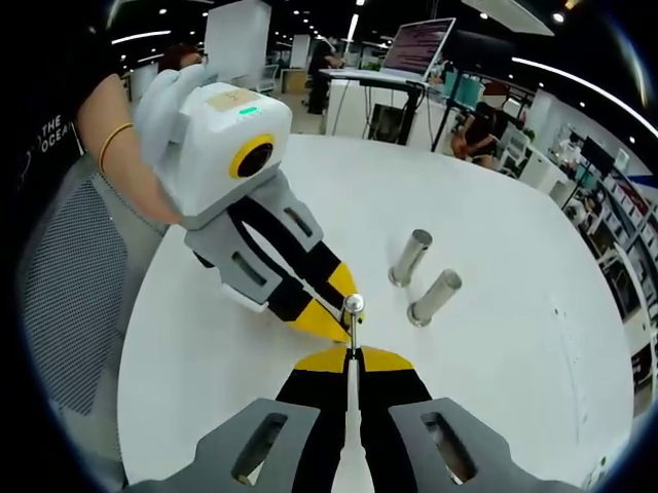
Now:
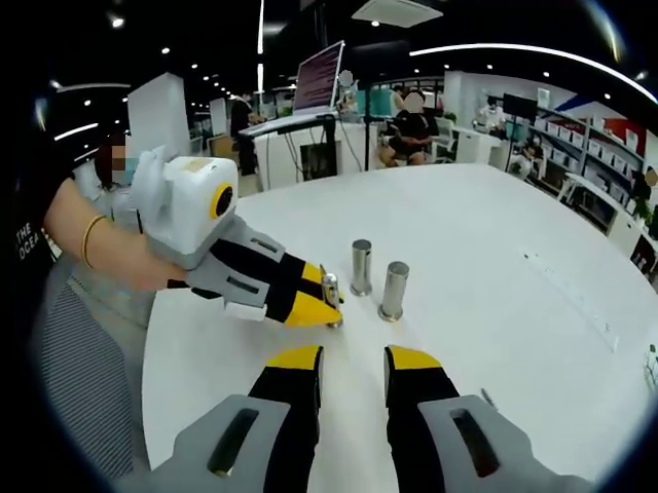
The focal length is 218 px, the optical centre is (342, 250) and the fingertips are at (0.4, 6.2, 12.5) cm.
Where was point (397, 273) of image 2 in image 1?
[448, 285]
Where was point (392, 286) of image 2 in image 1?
[436, 293]
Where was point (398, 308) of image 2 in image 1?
[428, 316]
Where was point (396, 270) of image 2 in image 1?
[449, 282]
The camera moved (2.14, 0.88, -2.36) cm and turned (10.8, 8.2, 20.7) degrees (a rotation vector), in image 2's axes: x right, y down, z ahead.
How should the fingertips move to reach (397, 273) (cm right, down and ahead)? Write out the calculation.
Same point in image 1: (448, 285)
Lens distortion: too large to triangulate
Depth ~ 17.9 cm
Right of the camera = (x - centre x) * depth / focal length = (397 - 342) * 17.9 / 218 = 4.5 cm
Down from the camera = (y - centre y) * depth / focal length = (273 - 250) * 17.9 / 218 = 1.9 cm
From the fingertips = (right, down, depth) - fingertips = (4.5, 1.9, 17.9) - (0.4, 6.2, 12.5) = (4.1, -4.3, 5.4) cm
Between the fingers? no
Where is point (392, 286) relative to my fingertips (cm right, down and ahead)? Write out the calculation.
Same point in image 1: (436, 293)
Lens distortion: too large to triangulate
Depth ~ 18.7 cm
Right of the camera = (x - centre x) * depth / focal length = (392 - 342) * 18.7 / 218 = 4.3 cm
Down from the camera = (y - centre y) * depth / focal length = (286 - 250) * 18.7 / 218 = 3.1 cm
From the fingertips = (right, down, depth) - fingertips = (4.3, 3.1, 18.7) - (0.4, 6.2, 12.5) = (3.9, -3.1, 6.2) cm
Between the fingers? no
